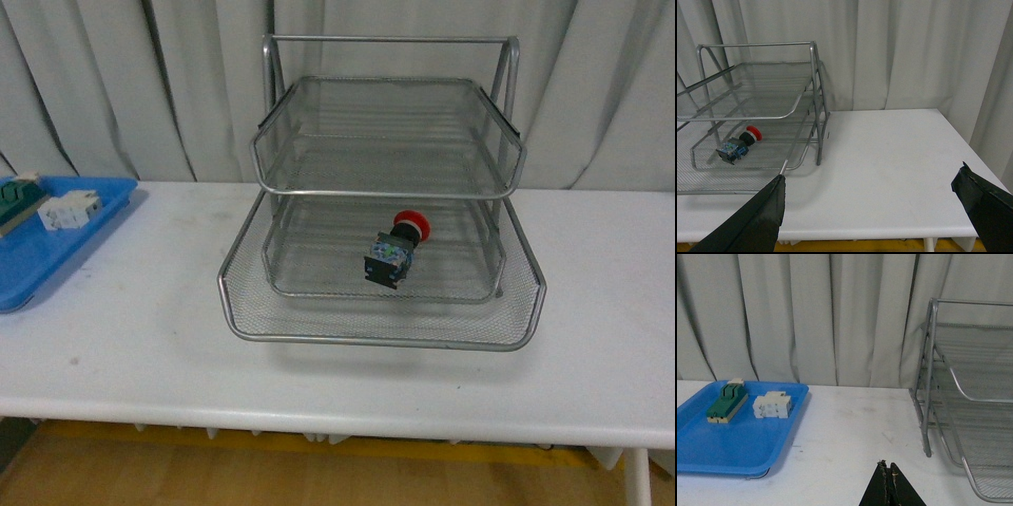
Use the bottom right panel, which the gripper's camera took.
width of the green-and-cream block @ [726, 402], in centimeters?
5.9 cm
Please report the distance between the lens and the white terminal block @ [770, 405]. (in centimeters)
59.8 cm
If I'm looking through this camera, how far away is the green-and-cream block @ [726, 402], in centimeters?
60.9 cm
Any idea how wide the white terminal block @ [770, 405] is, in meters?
0.083 m
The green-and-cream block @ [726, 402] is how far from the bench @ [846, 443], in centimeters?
29.6 cm
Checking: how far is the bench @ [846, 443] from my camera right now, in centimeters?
54.1 cm
